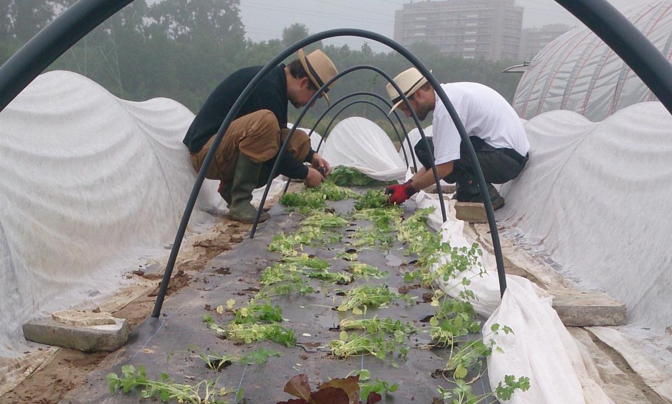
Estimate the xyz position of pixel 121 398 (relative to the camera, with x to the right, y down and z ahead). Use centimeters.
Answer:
(-67, 62, 173)

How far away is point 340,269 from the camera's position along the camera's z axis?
339 cm

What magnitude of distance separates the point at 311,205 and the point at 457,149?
1541 mm

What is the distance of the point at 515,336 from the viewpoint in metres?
2.00

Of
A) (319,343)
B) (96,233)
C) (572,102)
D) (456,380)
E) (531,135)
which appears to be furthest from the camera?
(572,102)

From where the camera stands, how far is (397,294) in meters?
2.76

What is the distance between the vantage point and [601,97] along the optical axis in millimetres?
8172

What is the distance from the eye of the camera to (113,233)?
344 cm

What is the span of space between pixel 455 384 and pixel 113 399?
3.70 ft

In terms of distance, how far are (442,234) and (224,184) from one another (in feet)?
7.96

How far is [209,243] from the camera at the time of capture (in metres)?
4.10

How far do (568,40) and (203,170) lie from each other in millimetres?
10248

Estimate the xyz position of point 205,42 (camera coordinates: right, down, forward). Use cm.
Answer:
(-279, -341, 1174)

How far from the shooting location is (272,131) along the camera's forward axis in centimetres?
475

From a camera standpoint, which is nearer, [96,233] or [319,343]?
[319,343]

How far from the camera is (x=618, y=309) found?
2648 millimetres

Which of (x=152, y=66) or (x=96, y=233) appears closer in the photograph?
(x=96, y=233)

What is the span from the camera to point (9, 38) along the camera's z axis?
7430 millimetres

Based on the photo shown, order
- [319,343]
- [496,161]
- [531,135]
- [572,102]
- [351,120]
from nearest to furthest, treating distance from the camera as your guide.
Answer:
[319,343]
[496,161]
[531,135]
[572,102]
[351,120]

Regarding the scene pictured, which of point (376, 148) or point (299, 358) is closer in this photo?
point (299, 358)

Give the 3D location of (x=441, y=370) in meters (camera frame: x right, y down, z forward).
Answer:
(0.38, 0.61, 2.00)

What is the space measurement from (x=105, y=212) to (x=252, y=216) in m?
1.69

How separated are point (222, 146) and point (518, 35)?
14779mm
